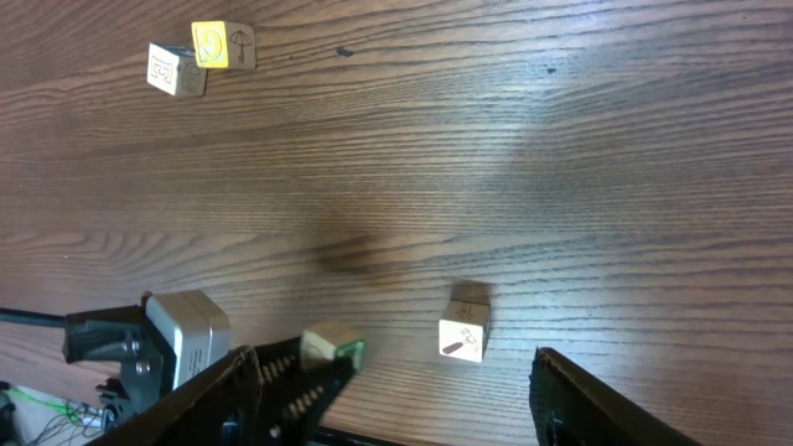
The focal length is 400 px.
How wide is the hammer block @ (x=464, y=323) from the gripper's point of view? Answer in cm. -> Close to 3.2 centimetres.
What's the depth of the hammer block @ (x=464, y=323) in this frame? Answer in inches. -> I'd estimate 10.7 inches.
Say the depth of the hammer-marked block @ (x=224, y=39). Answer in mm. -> It's roughly 271 millimetres from the lens.
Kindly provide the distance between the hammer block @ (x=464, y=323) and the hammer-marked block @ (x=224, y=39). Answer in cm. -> roughly 25.2 centimetres
